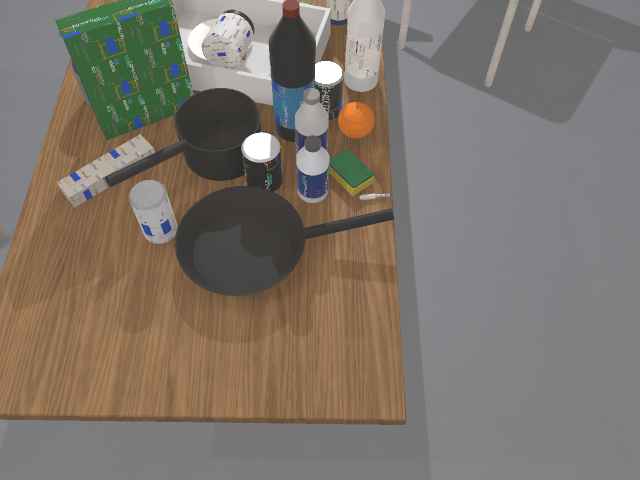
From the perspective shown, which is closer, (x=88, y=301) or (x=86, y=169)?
(x=88, y=301)

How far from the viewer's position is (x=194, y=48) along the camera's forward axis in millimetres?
1468

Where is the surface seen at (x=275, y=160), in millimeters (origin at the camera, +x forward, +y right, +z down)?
(1188, -84, -151)

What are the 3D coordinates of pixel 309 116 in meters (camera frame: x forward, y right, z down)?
(1.160, -0.019, -0.228)

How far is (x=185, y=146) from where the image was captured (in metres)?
1.213

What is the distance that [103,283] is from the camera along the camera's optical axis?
1154 mm

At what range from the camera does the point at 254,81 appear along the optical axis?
1347 mm

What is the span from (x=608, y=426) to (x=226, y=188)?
1.247 metres

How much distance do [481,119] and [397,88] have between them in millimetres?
337

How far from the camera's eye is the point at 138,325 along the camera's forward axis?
43.72 inches

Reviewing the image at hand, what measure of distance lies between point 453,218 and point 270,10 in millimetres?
934

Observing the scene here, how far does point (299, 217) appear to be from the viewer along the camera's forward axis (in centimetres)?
118.1

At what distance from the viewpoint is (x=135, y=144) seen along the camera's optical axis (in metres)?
1.285

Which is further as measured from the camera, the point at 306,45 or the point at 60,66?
the point at 60,66

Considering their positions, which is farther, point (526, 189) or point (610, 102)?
point (610, 102)

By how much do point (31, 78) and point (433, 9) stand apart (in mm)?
1635

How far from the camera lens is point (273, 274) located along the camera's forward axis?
3.815ft

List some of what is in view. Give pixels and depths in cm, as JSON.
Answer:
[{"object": "bottle", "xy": [290, 67], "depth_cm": 116.3}]
